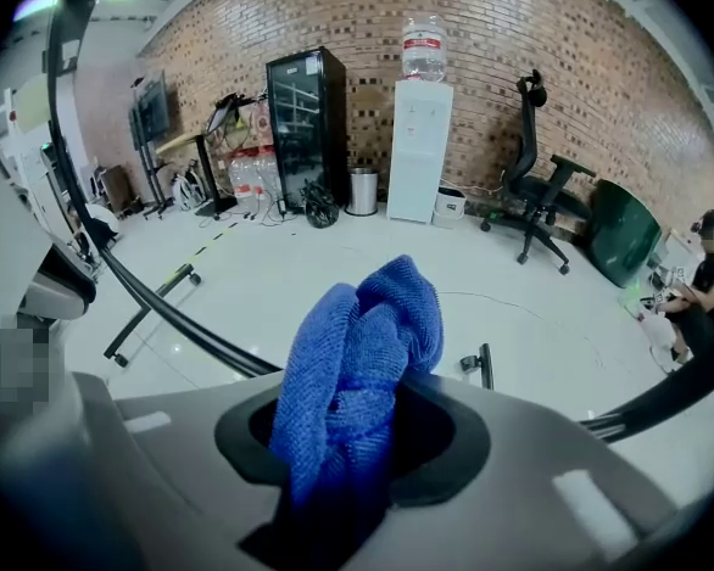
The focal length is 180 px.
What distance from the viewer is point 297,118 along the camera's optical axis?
0.802 meters

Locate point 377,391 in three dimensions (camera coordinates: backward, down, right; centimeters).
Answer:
(-7.2, 4.5, 0.8)

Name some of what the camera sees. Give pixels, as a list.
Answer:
- seated person [701,283]
- black frame bar [166,307]

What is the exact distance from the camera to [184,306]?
2.059 feet

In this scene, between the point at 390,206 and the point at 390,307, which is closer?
the point at 390,307

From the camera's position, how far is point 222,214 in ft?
4.383

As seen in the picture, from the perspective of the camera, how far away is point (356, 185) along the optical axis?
3.614 ft

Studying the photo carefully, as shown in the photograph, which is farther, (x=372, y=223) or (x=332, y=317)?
(x=372, y=223)

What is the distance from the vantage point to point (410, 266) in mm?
102

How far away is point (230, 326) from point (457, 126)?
1.709 m

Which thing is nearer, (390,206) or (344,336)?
(344,336)

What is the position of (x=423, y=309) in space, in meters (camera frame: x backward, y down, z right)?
(-0.098, 0.013, 0.036)

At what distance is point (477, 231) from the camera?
1096 millimetres

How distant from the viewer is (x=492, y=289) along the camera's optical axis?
2.352 ft

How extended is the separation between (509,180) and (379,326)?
50.22 inches

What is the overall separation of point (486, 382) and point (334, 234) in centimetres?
95.5

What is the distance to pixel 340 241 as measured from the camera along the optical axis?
0.968 metres

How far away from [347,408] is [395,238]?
3.323 feet
